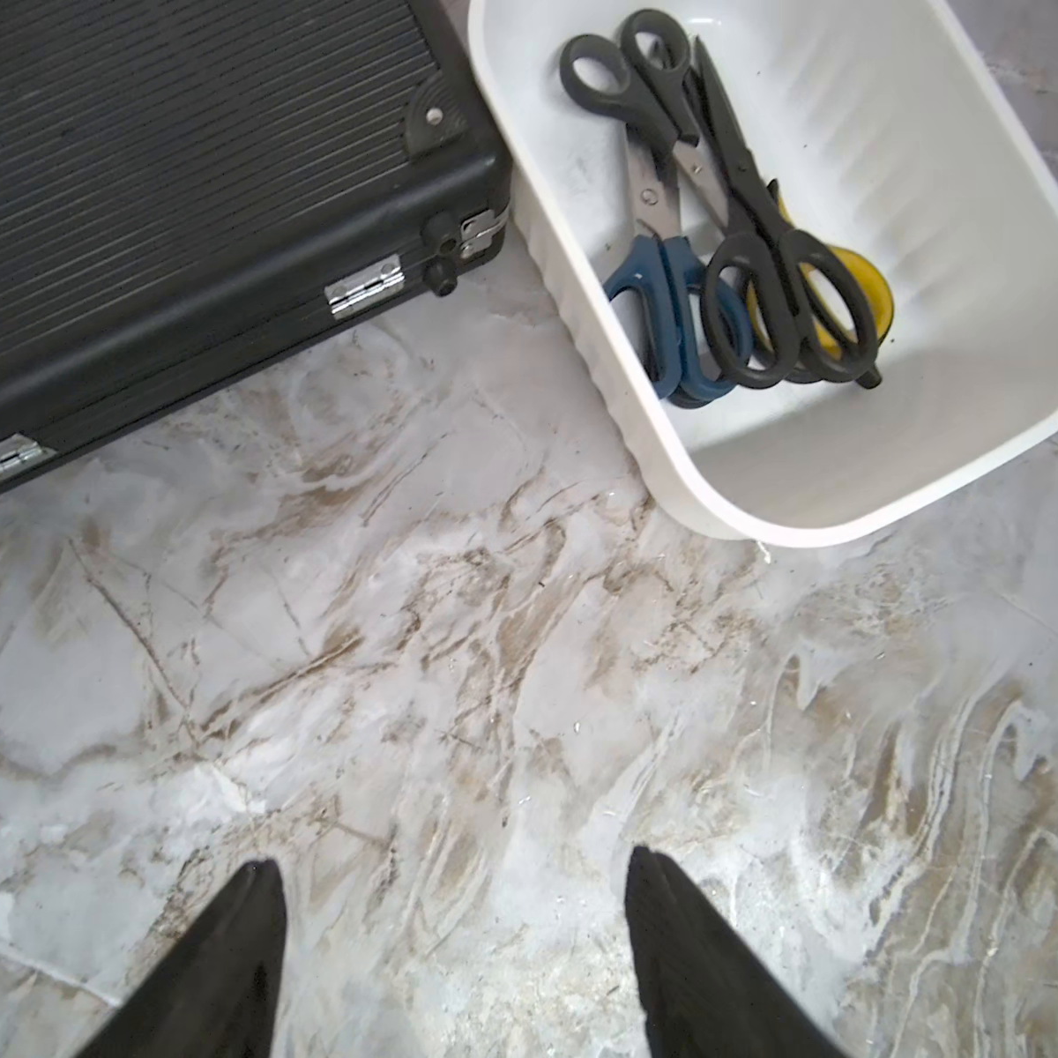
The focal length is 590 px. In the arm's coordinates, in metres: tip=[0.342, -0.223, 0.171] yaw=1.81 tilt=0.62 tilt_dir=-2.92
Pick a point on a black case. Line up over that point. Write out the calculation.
Black case: at (18, 214)
Spot straight below the gripper: (455, 732)
Gap right in the image ≈ -0.157 m
Gap up in the image ≈ 0.176 m
Image right, in the arm's axes = (cos(yaw), sin(yaw)) = (cos(1.81), sin(1.81)) = (-0.237, 0.972)
Image up, in the arm's axes = (-sin(yaw), cos(yaw)) = (-0.972, -0.237)
Move = gap right × image right + gap up × image up = -0.157 × (-0.237, 0.972) + 0.176 × (-0.972, -0.237) = (-0.134, -0.194) m
New position = tip + move = (0.342, -0.223) + (-0.134, -0.194) = (0.208, -0.417) m
Length of the move = √((-0.134)² + (-0.194)²) = 0.236 m
Lined up already (within 0.02 m)? 0.236 ≥ 0.02, so no
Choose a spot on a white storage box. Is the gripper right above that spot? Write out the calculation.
White storage box: at (876, 119)
Spot straight below the gripper: (455, 732)
Gap right in the image ≈ 0.182 m
Gap up in the image ≈ 0.243 m
Image right, in the arm's axes = (cos(yaw), sin(yaw)) = (cos(1.81), sin(1.81)) = (-0.237, 0.972)
Image up, in the arm's axes = (-sin(yaw), cos(yaw)) = (-0.972, -0.237)
Move = gap right × image right + gap up × image up = 0.182 × (-0.237, 0.972) + 0.243 × (-0.972, -0.237) = (-0.279, 0.119) m
New position = tip + move = (0.342, -0.223) + (-0.279, 0.119) = (0.063, -0.104) m
Length of the move = √((-0.279)² + 0.119²) = 0.303 m
Lined up (within 0.02 m)? 0.303 ≥ 0.02, so no
